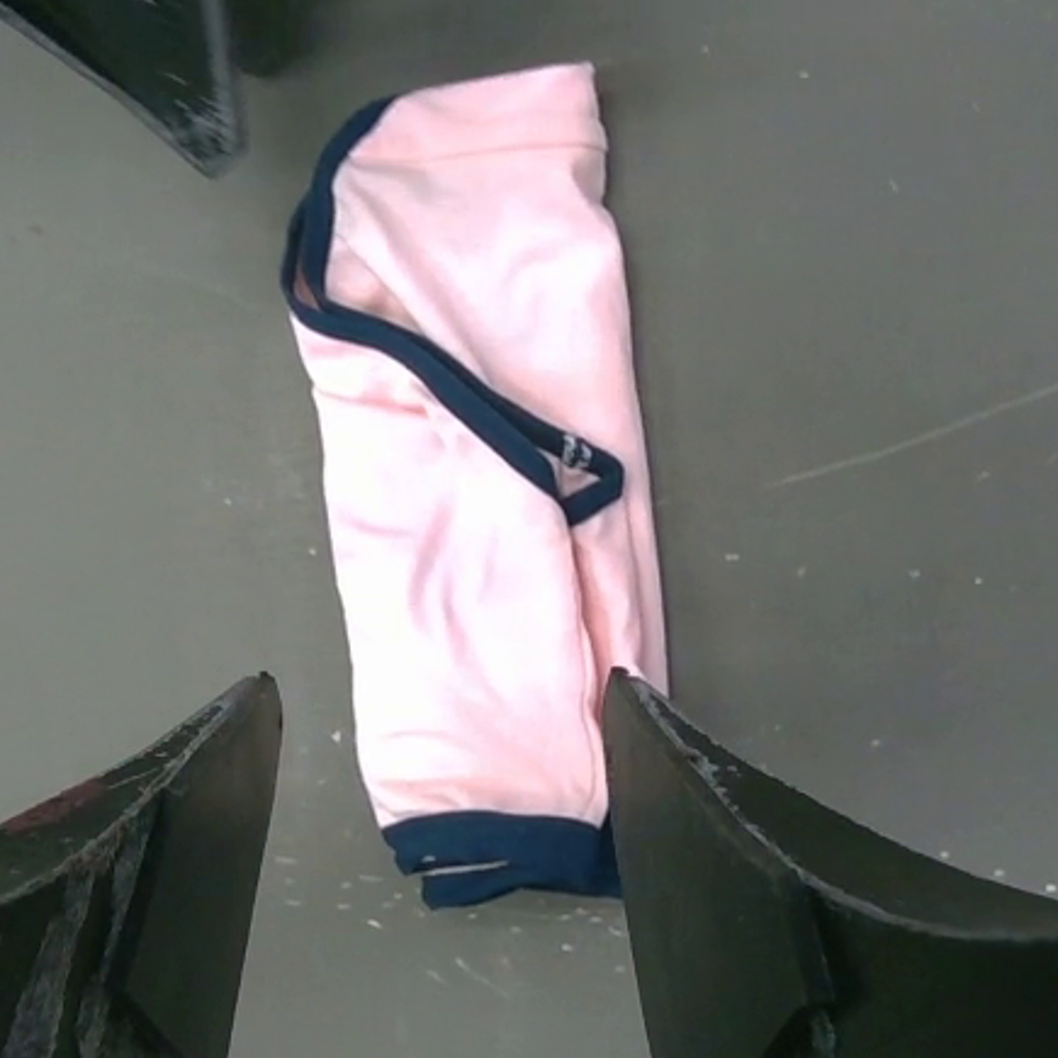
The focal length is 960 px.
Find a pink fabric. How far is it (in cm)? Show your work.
Position in the image: (494, 614)
Edges: (433, 91), (523, 813)
Span in pixels = sqrt((523 - 433)^2 + (813 - 91)^2) = 728 px
Physical span ≈ 19.1 cm
Distance = focal length * physical span / span in pixels = 960 * 19.1 / 728 = 25.2 cm
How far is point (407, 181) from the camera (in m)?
0.25
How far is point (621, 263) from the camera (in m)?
0.26
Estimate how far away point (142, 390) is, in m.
0.29
